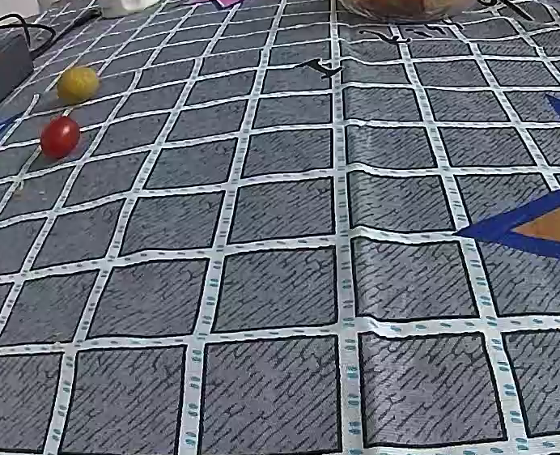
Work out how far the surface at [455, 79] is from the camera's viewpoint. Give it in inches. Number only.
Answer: 10
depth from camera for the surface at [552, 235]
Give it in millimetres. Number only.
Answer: 156
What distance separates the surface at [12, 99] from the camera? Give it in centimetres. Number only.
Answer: 36
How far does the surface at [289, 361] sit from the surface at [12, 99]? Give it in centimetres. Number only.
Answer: 35
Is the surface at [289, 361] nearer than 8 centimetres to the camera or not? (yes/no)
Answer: no
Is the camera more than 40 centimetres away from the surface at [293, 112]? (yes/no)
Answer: no
